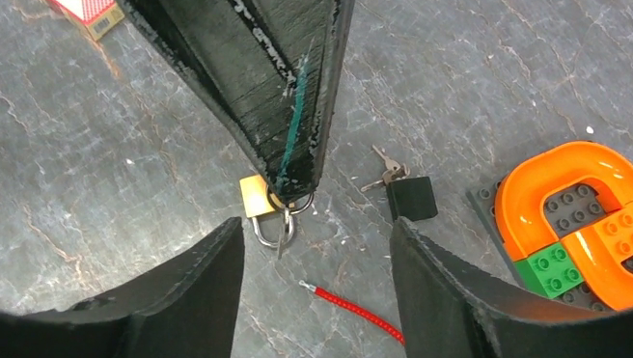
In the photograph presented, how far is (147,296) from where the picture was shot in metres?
0.079

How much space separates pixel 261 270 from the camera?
1.012ft

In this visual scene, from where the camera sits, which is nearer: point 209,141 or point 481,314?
point 481,314

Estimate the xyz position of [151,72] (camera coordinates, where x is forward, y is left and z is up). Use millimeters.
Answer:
(358, 141, 91)

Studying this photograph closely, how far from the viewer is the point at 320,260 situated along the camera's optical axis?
1.032 ft

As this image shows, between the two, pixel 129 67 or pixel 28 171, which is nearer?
pixel 28 171

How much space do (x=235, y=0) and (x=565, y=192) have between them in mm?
328

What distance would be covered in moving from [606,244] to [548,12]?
24.7 centimetres

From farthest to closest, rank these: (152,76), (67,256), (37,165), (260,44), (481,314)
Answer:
(152,76)
(37,165)
(67,256)
(260,44)
(481,314)

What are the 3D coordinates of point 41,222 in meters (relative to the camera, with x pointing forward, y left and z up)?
(0.309, 0.203, -0.032)

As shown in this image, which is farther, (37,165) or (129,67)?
(129,67)

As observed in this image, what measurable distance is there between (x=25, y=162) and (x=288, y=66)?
30.4cm

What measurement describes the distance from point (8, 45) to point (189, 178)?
202 millimetres

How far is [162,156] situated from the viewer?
33.3cm

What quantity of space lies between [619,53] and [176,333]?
0.487 m

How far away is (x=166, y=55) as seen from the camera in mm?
106

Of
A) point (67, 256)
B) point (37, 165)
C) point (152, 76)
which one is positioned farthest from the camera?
point (152, 76)

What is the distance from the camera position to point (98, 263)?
0.302m

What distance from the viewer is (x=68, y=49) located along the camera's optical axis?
0.360 meters

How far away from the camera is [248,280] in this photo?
0.305 meters

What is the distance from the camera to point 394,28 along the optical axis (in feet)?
1.293

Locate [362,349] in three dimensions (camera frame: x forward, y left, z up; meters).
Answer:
(0.295, -0.033, -0.121)

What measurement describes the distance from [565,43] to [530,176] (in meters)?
0.173
